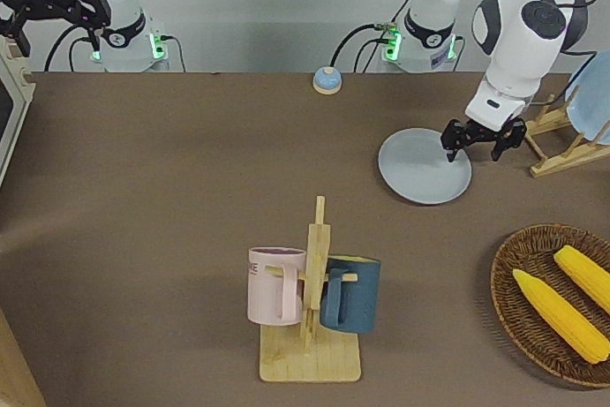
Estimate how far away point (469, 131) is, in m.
1.004
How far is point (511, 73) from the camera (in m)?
0.861
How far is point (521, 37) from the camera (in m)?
0.817
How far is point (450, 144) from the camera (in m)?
1.025
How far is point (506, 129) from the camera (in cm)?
96.8
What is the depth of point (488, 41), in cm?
89.0
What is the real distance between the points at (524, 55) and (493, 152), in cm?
29.9
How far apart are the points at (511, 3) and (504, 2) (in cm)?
1.9
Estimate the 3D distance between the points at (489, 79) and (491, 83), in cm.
0.8
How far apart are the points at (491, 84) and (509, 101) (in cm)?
4.2
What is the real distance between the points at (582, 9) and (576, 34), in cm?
4.1
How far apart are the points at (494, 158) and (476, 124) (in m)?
0.134
